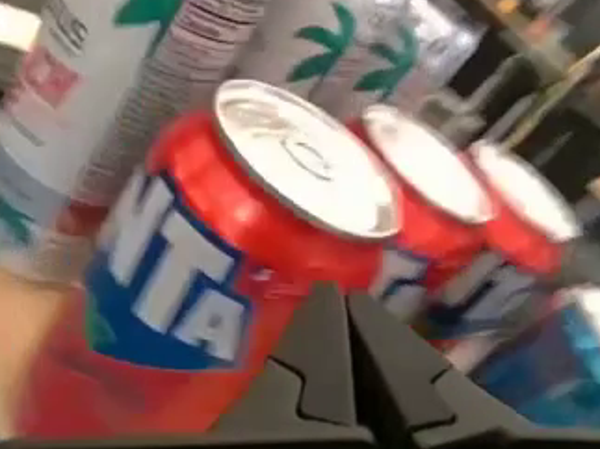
What's the distance to the point at [15, 180] from the camera position? Measure in metres. Leave out the unit. Answer: 0.189
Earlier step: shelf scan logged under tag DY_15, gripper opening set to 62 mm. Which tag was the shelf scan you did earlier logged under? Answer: DY_15
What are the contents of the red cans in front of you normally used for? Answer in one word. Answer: drinking
please estimate depth for the point at [398, 242]
Measure in metres. Leave out the unit. Answer: 0.173
Looking at this photo, would you say the red Fanta can at pixel [223, 258] is nearer to the camera than the point at [543, 206]? (Y/N) Answer: Y
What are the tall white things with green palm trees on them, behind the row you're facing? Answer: tall drink cans
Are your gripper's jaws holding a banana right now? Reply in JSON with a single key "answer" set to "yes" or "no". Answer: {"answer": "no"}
What distance is the point at [88, 221] from the camera at? Measure in metres. Leave out the unit. Answer: 0.203
